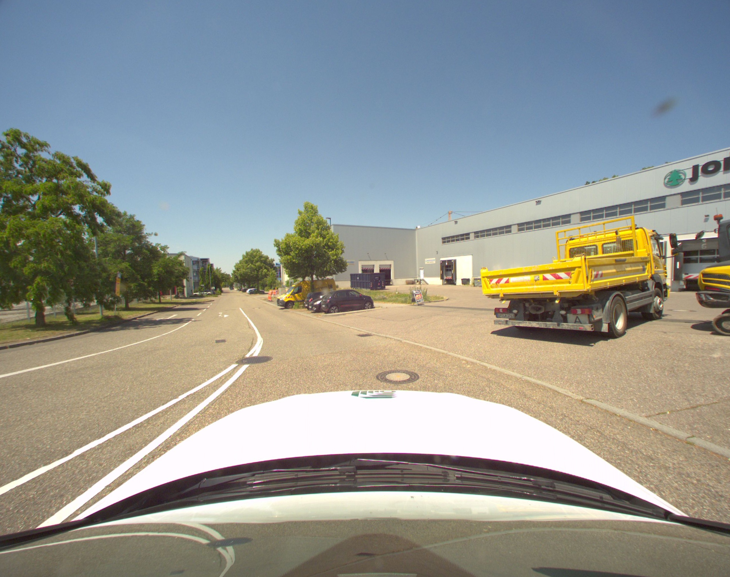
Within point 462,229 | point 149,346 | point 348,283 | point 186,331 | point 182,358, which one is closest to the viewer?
point 182,358

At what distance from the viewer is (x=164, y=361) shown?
6305mm

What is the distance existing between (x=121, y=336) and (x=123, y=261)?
58.4 ft

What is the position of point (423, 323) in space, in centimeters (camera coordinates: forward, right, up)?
(1121, 219, -146)

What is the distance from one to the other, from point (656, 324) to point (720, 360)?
350cm

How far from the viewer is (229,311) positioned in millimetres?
25029

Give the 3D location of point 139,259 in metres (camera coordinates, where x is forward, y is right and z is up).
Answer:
(26.21, -22.14, 2.56)

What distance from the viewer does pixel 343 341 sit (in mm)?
8601

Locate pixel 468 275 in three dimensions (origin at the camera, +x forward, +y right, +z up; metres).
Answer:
(44.96, 16.23, 1.90)

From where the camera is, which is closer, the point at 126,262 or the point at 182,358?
the point at 182,358

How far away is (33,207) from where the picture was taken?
44.9ft

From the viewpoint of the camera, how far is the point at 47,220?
1308 centimetres

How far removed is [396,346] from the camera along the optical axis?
7.47 meters

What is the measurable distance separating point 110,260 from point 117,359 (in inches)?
908

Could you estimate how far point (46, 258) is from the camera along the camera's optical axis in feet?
37.7

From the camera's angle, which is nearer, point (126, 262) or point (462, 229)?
point (126, 262)

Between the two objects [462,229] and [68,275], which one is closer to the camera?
[68,275]

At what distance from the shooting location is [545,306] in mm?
6722

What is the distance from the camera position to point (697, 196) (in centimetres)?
2303

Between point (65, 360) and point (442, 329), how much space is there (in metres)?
10.2

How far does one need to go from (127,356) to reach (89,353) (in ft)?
5.36

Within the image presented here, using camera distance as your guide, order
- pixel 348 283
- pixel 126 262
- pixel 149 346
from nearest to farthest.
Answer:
1. pixel 149 346
2. pixel 126 262
3. pixel 348 283

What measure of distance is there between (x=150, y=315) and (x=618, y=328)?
2762 cm
